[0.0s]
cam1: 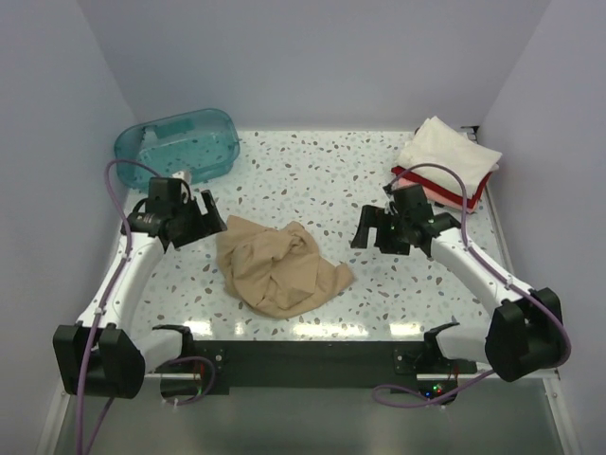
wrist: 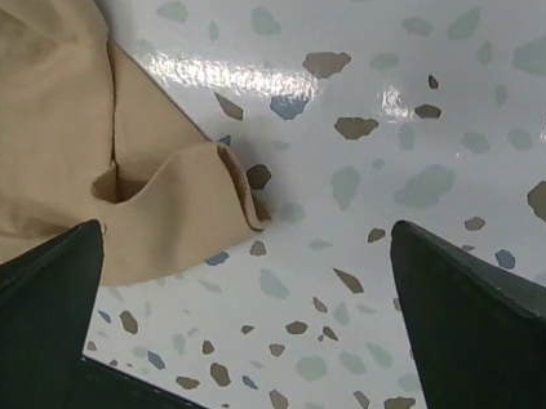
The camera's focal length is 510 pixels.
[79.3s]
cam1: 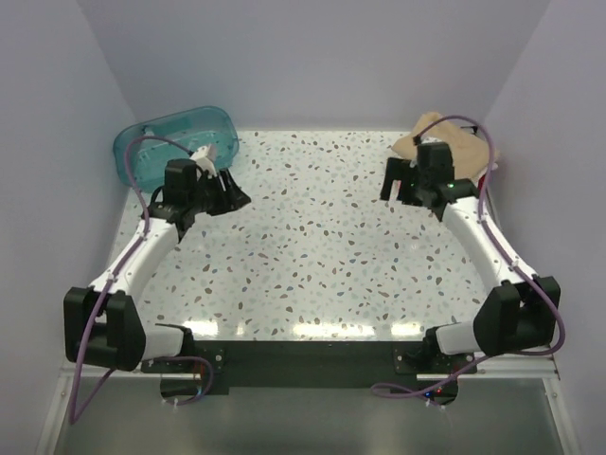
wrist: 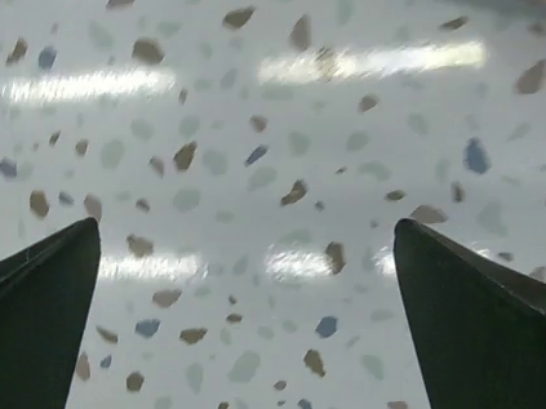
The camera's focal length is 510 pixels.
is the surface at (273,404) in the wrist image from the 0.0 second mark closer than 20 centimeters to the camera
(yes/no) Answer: no
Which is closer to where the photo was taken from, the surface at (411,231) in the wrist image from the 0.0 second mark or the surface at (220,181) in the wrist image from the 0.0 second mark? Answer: the surface at (411,231) in the wrist image from the 0.0 second mark
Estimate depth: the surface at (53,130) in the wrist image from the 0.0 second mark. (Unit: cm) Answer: 28.8 centimeters
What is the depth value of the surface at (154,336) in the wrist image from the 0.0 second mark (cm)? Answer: 34.0 centimeters
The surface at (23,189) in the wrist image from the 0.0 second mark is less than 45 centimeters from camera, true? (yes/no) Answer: yes
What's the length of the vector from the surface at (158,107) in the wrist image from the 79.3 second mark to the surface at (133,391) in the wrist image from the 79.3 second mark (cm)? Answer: 19.8 centimeters
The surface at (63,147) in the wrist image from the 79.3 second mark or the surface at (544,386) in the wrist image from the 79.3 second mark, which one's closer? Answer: the surface at (544,386) in the wrist image from the 79.3 second mark
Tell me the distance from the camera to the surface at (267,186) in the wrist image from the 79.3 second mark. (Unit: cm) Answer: 32.0 centimeters
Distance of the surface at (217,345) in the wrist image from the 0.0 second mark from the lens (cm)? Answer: 32.0 centimeters
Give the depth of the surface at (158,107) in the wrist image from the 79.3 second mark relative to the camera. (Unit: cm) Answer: 32.1 centimeters
